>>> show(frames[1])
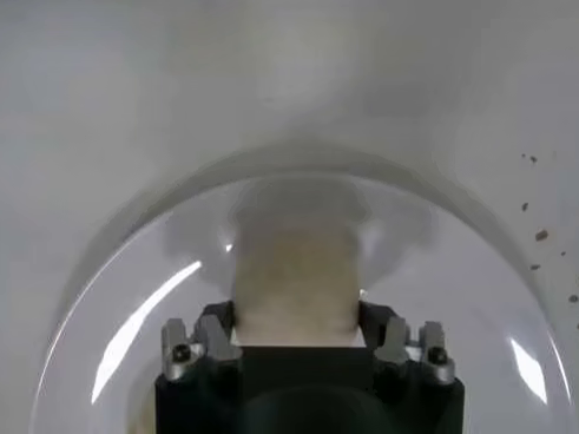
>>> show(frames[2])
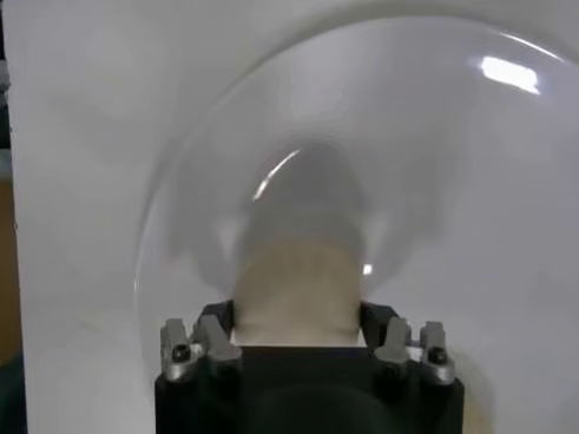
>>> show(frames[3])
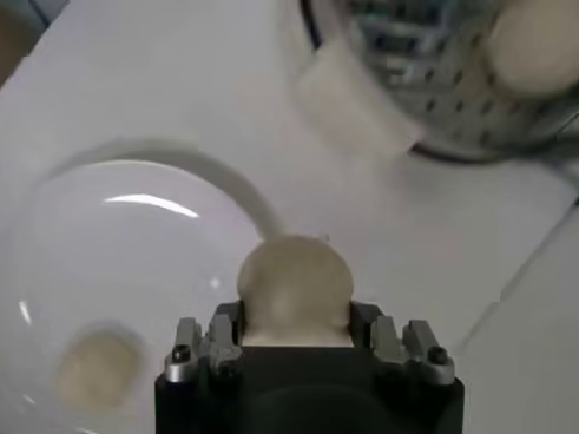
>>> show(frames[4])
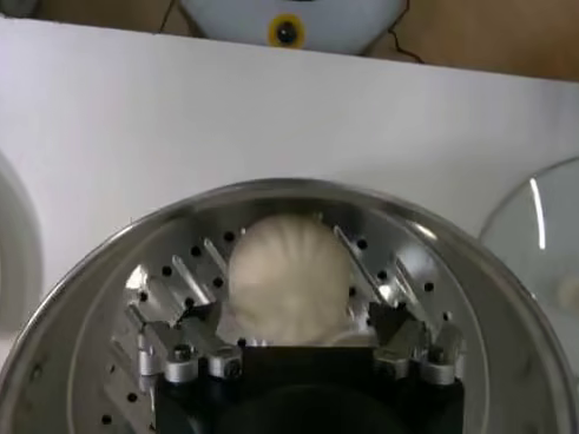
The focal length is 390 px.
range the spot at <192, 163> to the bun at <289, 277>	8.2 inches
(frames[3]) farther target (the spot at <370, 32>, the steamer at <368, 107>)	the spot at <370, 32>
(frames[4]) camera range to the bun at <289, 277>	9.0 inches
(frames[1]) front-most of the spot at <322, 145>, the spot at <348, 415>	the spot at <348, 415>
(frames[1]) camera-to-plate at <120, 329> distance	8.8 inches
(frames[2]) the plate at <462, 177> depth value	9.4 inches
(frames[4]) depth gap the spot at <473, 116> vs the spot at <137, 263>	6.6 inches
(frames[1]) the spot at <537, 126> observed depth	10.2 inches
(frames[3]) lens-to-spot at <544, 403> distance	14.9 inches
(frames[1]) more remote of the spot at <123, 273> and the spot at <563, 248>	the spot at <563, 248>
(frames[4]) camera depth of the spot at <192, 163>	15.3 inches
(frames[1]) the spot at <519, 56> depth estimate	10.2 inches
